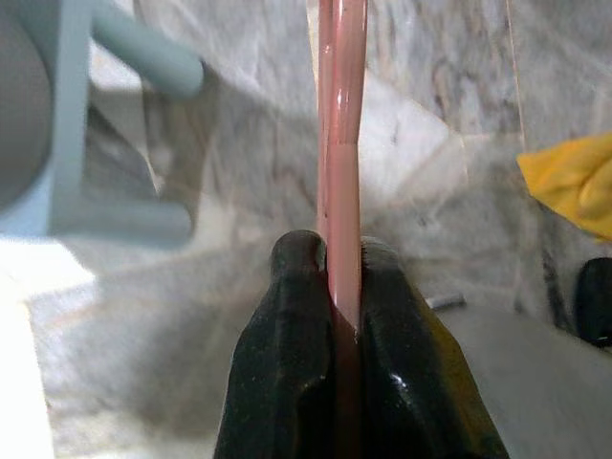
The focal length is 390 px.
Taking depth into account, the surface at (x=426, y=19) and the surface at (x=375, y=107) are 0.171 metres apart.
Measured point to point, the surface at (x=173, y=381) and the surface at (x=438, y=107) are 0.686 metres apart.
From the surface at (x=148, y=185) to the surface at (x=375, y=292) it is 0.725 metres.
From the look of it, the surface at (x=173, y=381) is 0.721 metres from the camera.
Ranking the surface at (x=426, y=19) and the surface at (x=89, y=426) by depth, the farther comes out as the surface at (x=89, y=426).
Along the camera's viewing axis, the surface at (x=375, y=107) is 0.655 metres out.
Comparing the surface at (x=148, y=185) and the surface at (x=375, y=292), the more distant object is the surface at (x=148, y=185).
